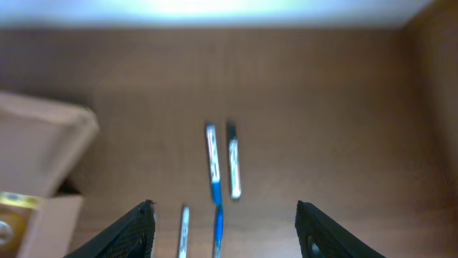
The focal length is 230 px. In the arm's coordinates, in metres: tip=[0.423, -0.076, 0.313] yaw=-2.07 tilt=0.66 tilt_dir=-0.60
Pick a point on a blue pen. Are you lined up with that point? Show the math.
Blue pen: pixel (217, 193)
Spot straight below the gripper: (212, 189)
Offset right in the image: about 0.007 m
Offset up in the image: about -0.007 m
Image right, in the arm's axes = (cos(yaw), sin(yaw)) = (cos(-2.07), sin(-2.07)) = (-0.479, -0.878)
Image up, in the arm's axes = (-sin(yaw), cos(yaw)) = (0.878, -0.479)
Move = offset right * image right + offset up * image up = 0.007 * (-0.479, -0.878) + (-0.007) * (0.878, -0.479) = (-0.009, -0.003) m
Goal = tip + move = (0.423, -0.076) + (-0.009, -0.003) = (0.414, -0.079) m
Distance to move = sqrt((-0.009)^2 + (-0.003)^2) = 0.009 m
Lined up (within 0.02 m)? 0.009 < 0.02, so yes
